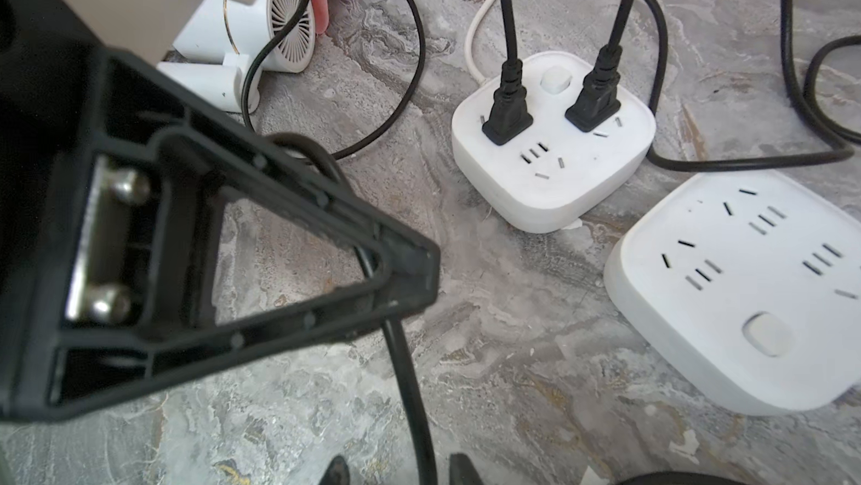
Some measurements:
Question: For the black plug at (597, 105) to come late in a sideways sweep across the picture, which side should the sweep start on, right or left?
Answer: Left.

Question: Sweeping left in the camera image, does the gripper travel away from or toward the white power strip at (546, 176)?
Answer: Away from.

